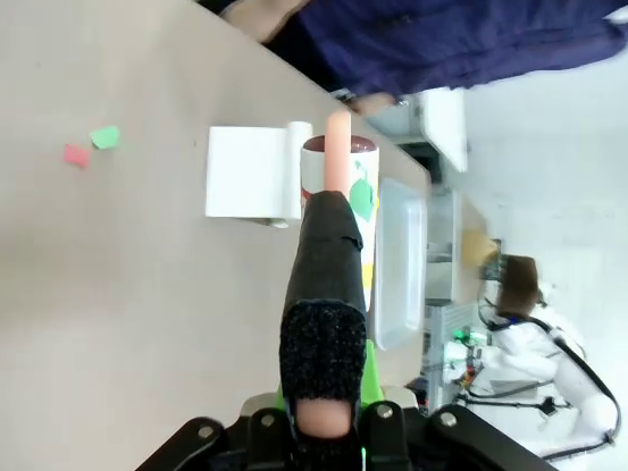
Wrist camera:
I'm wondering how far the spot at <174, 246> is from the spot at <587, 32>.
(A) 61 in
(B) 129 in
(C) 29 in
C
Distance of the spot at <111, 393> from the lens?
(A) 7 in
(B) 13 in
B
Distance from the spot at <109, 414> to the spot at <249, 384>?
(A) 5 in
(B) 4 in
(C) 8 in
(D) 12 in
C
